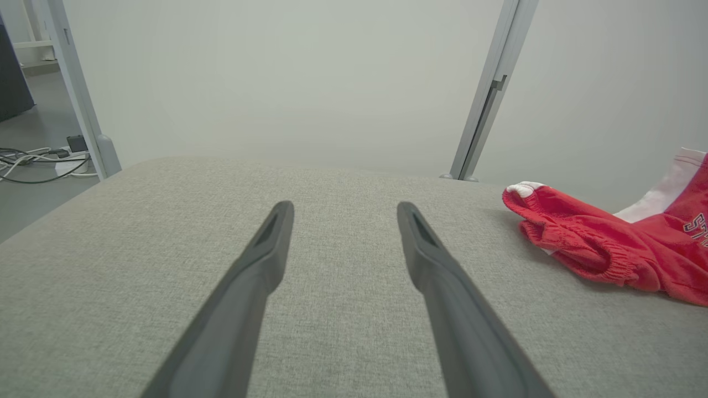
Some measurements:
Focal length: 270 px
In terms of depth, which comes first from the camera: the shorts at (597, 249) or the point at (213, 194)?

The shorts at (597, 249)

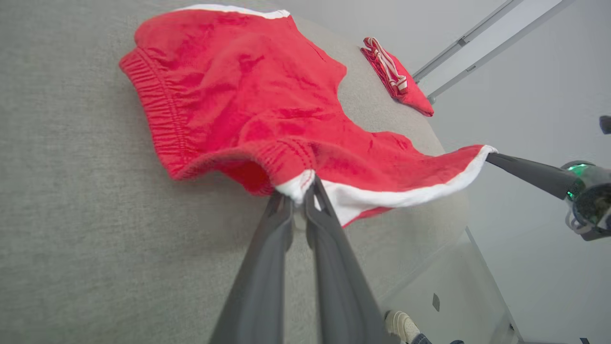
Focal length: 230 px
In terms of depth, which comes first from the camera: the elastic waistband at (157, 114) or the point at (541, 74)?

The elastic waistband at (157, 114)

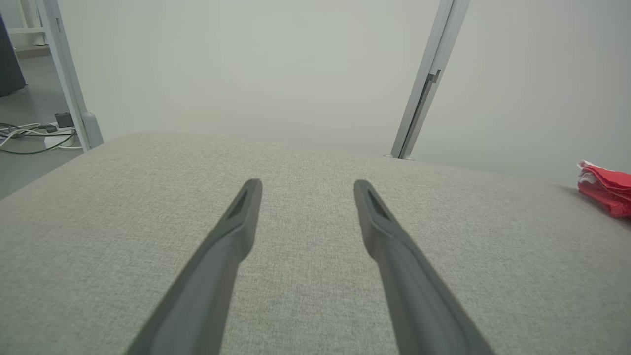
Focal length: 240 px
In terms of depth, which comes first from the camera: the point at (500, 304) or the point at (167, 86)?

The point at (500, 304)

